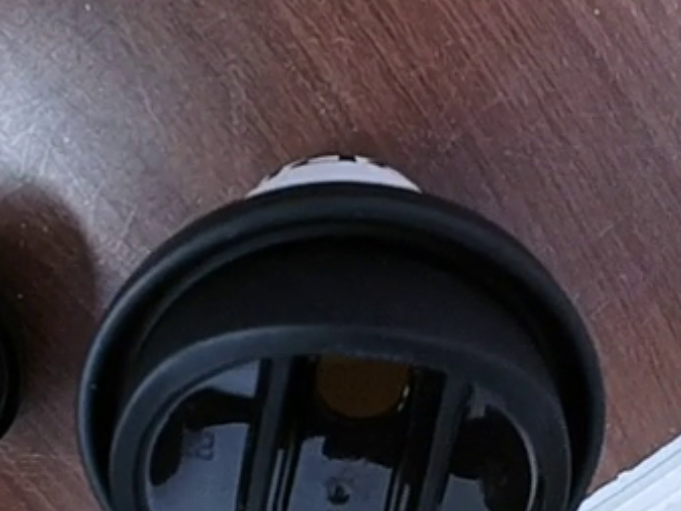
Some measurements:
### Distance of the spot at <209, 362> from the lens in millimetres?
86

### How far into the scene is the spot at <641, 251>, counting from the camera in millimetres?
217

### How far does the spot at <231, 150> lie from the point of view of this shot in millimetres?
203

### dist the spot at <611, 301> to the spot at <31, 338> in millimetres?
201

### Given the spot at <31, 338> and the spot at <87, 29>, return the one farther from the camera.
spot at <31, 338>

